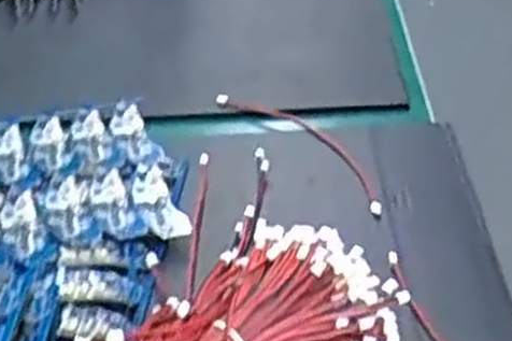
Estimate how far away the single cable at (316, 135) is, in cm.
60.2
